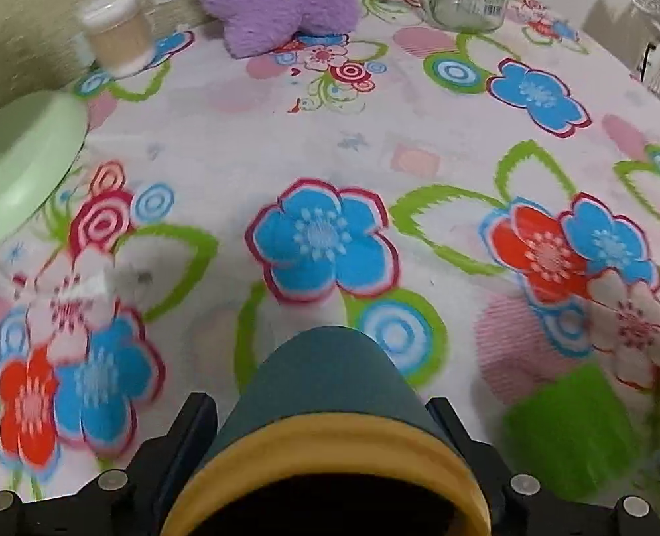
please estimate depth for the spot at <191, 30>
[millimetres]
335 millimetres.
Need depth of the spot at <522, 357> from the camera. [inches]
7.1 inches.
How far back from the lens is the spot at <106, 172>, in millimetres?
247 millimetres.
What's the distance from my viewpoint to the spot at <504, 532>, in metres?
0.065 metres.
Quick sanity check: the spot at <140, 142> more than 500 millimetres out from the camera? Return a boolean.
False
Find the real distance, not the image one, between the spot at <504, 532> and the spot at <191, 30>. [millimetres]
429 millimetres.
